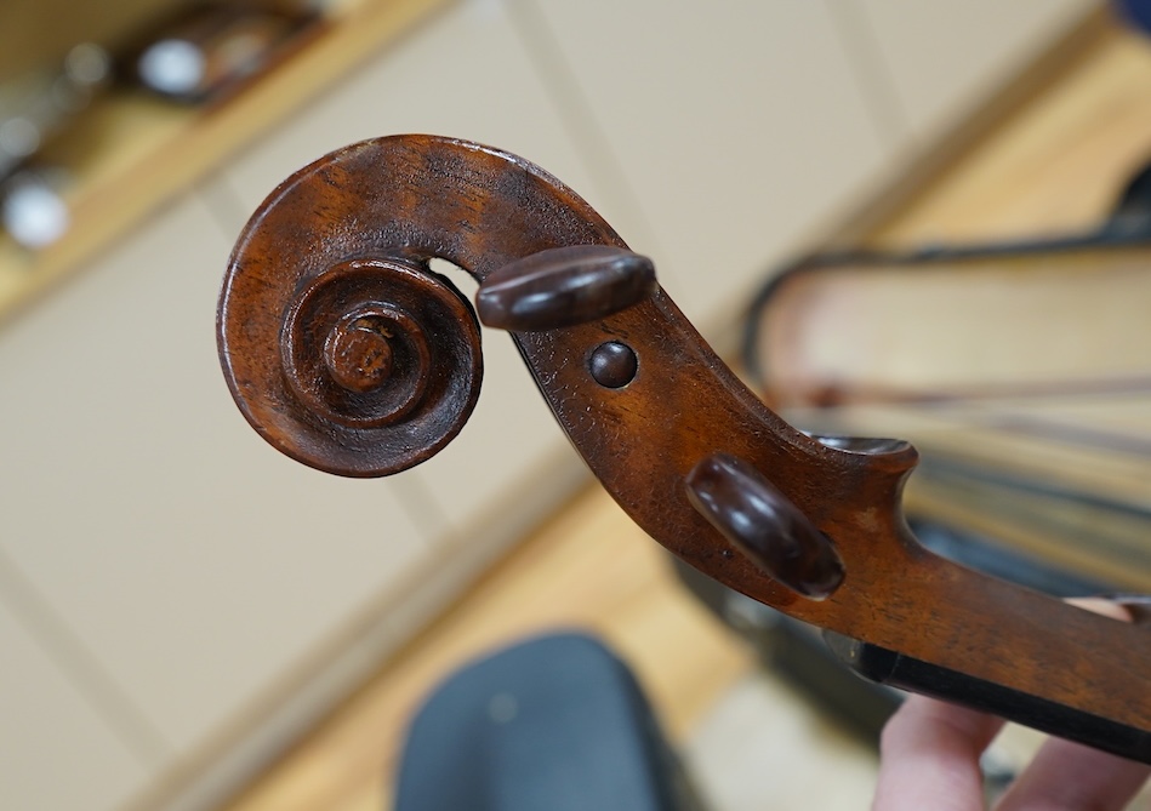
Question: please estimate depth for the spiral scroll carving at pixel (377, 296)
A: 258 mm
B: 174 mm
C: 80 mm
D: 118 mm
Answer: A

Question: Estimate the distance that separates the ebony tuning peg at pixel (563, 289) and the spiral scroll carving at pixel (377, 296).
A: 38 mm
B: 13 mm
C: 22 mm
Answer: A

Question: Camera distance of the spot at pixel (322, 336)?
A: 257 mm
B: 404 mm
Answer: A

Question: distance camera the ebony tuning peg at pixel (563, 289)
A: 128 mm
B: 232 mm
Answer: B

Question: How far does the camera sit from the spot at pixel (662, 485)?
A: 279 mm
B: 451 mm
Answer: A

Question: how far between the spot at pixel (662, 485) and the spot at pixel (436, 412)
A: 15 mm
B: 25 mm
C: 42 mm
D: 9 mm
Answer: C

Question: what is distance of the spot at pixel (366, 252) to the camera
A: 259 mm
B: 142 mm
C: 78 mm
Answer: A

